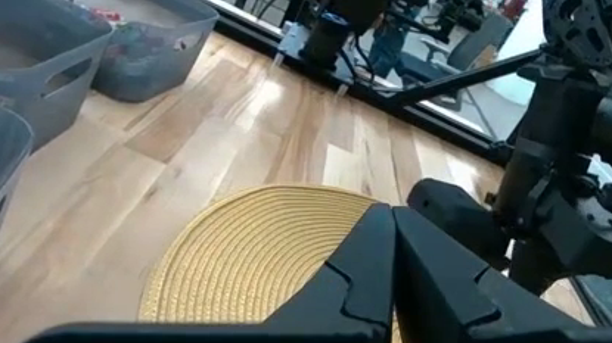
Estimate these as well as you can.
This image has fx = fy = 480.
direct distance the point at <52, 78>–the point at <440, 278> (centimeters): 32.5
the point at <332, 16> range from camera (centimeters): 70.3
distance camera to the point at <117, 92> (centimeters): 45.1
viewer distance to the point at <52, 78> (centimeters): 32.5
